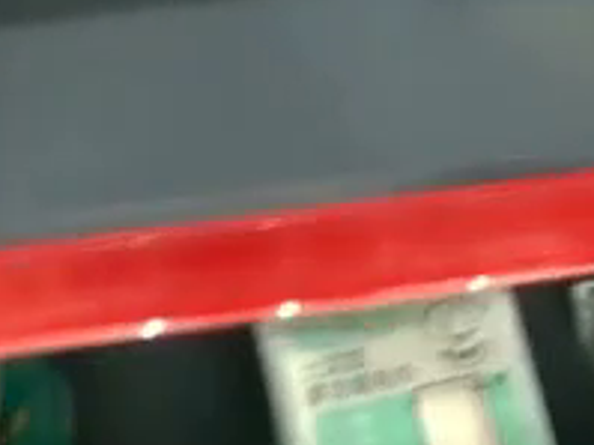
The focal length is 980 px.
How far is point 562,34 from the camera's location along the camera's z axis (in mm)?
432

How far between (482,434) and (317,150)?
36.6cm

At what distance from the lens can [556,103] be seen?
39.8 centimetres

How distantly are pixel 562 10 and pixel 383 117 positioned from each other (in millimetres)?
111

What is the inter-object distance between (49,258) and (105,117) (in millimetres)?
76

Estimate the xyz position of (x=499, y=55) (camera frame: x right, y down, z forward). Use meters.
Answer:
(0.086, -0.071, 0.424)

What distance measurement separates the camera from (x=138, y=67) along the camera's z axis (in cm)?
43.3

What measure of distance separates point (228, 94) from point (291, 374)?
0.309 metres

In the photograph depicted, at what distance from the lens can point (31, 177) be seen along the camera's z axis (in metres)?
0.385

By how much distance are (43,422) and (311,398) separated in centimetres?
19.2

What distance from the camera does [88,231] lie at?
0.360 m

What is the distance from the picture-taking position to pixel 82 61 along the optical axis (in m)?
0.440

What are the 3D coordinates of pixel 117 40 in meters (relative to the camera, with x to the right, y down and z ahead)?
(-0.083, -0.084, 0.450)

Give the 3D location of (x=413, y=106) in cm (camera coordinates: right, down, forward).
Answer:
(4.7, -4.7, 40.1)

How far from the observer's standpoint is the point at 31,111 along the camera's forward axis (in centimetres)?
41.5

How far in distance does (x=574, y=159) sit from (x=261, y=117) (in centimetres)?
12.4

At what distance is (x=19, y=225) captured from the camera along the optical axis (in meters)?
0.365

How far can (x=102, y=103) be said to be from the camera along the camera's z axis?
0.417m
